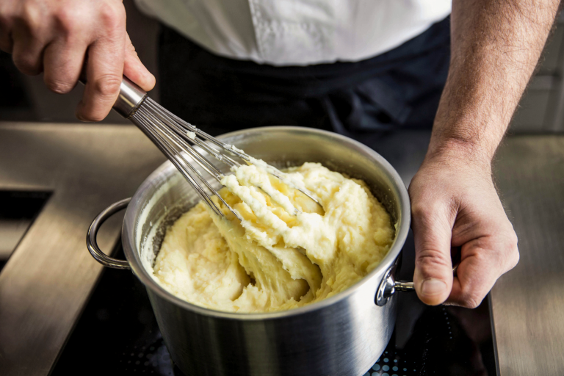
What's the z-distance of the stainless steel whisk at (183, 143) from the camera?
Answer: 41.0 cm.
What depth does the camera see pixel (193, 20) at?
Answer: 56.2 cm.
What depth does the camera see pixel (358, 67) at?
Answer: 56.2 cm.
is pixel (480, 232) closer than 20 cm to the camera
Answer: Nope.
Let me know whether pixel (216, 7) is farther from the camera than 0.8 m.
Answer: Nope.
